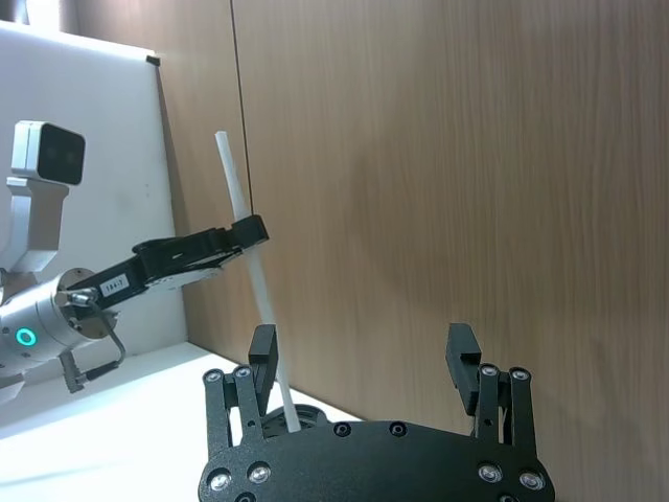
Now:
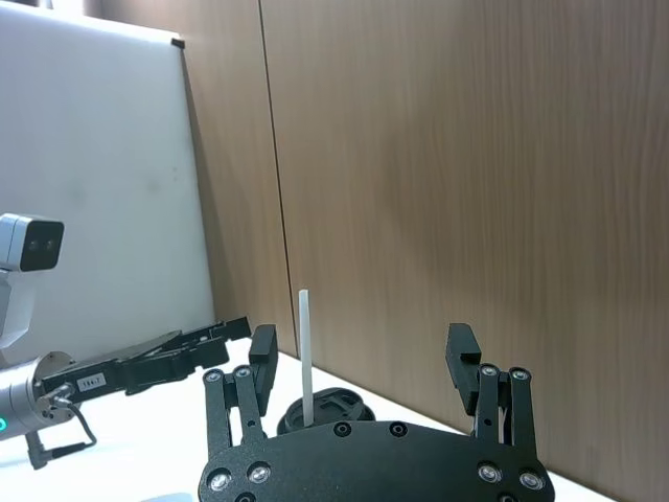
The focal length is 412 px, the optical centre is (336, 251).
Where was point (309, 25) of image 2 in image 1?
[281, 47]
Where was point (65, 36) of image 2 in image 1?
[36, 50]
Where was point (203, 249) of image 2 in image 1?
hidden
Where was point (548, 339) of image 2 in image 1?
[509, 356]
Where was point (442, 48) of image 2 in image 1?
[406, 72]
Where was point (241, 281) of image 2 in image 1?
[213, 299]
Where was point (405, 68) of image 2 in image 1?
[371, 90]
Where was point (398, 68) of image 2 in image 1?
[365, 90]
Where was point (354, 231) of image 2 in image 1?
[324, 249]
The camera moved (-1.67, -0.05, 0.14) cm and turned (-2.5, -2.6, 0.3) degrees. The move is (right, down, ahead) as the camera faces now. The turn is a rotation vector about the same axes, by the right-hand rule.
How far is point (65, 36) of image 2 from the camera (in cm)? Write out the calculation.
In image 1: (36, 50)
Lens distortion: small
With the camera's turn undone = (36, 50) rotated by (2.5, 2.6, -0.3) degrees = (56, 36)
Parallax in x = 56 - 65 = -9 px, too small to triangulate
Depth ~ 75.0 cm
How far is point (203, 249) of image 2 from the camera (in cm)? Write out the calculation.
In image 1: hidden, so can't triangulate
Depth ~ 97.0 cm
